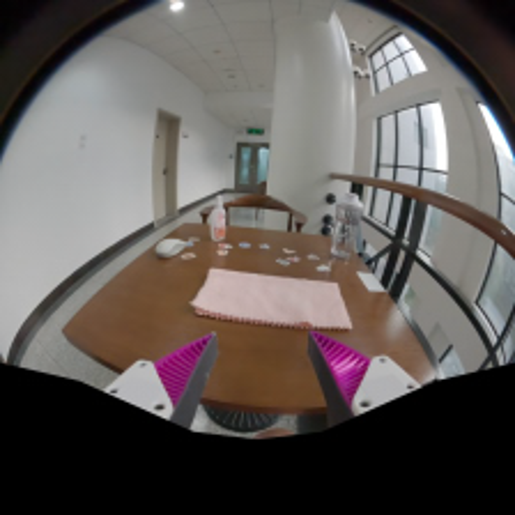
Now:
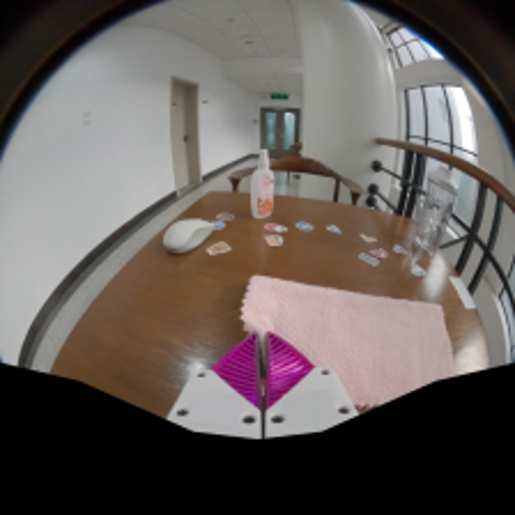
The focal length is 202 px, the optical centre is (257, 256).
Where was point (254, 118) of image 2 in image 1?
[230, 153]
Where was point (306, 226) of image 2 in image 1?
[246, 245]
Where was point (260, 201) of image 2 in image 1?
[216, 229]
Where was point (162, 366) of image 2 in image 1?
[154, 303]
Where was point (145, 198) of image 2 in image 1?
[126, 226]
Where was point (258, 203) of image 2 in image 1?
[215, 230]
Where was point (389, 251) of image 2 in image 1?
[302, 258]
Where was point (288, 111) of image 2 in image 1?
[263, 146]
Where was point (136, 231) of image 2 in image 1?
[117, 256]
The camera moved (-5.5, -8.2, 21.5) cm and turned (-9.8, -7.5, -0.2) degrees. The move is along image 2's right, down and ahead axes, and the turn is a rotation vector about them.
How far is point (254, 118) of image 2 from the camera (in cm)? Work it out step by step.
Same point in image 1: (230, 153)
Lens distortion: too large to triangulate
Depth by eye ≈ 572.1 cm
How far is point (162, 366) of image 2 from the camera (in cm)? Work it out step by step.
Same point in image 1: (154, 303)
Lens distortion: too large to triangulate
Depth by eye ≈ 16.2 cm
